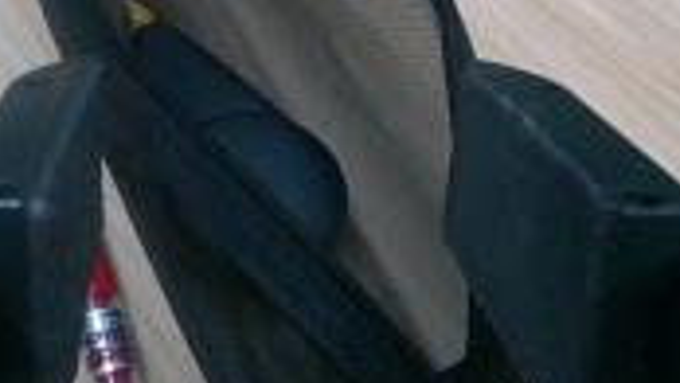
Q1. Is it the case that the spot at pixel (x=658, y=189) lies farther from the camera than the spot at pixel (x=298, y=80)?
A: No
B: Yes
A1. A: No

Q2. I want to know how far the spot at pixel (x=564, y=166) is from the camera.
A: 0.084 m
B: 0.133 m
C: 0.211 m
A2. A: 0.084 m

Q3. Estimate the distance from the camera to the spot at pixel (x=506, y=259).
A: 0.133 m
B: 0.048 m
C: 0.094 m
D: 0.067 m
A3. C: 0.094 m

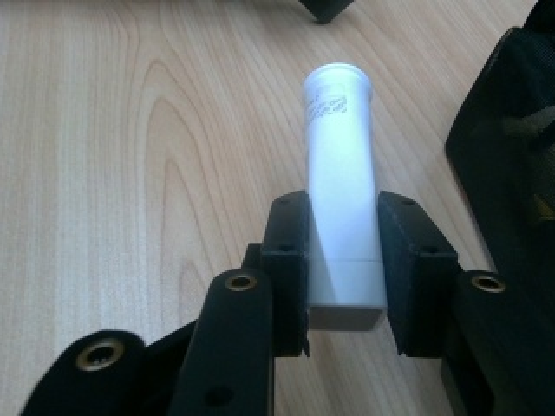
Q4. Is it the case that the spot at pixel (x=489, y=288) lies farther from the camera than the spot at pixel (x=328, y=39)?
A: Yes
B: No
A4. B: No

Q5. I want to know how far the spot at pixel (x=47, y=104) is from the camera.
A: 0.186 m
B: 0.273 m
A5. A: 0.186 m

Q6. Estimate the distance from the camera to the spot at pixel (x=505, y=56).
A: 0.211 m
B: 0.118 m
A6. B: 0.118 m

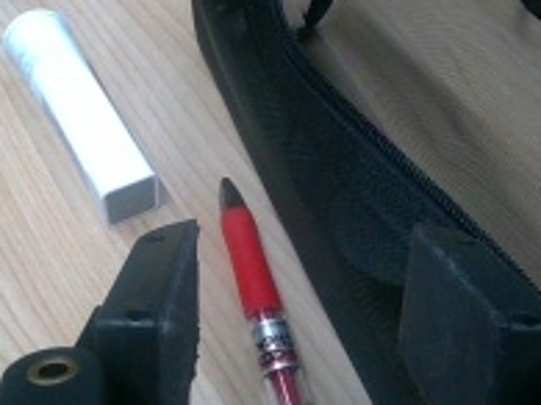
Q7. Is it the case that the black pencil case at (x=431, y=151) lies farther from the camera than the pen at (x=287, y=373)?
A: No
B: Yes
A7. B: Yes

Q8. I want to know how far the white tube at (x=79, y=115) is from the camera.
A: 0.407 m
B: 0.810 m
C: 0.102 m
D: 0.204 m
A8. D: 0.204 m

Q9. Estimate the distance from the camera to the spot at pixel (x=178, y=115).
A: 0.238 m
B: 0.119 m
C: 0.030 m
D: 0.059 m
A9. A: 0.238 m

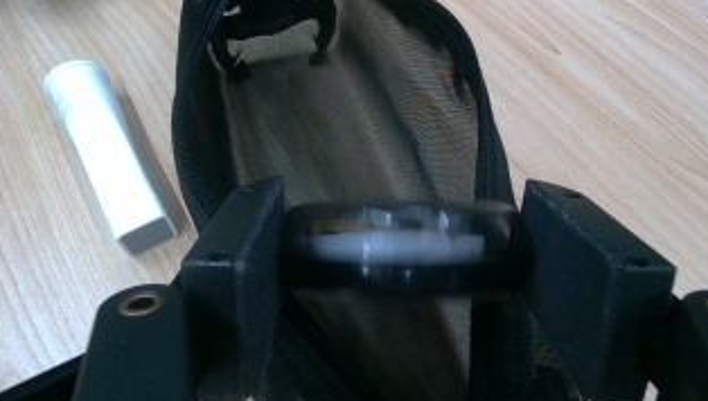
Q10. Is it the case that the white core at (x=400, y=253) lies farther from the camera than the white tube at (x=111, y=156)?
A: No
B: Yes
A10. A: No

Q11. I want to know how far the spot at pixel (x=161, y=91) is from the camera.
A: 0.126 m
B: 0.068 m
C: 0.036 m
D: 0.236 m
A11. D: 0.236 m

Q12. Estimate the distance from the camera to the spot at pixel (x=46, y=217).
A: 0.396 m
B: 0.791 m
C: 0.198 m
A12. C: 0.198 m

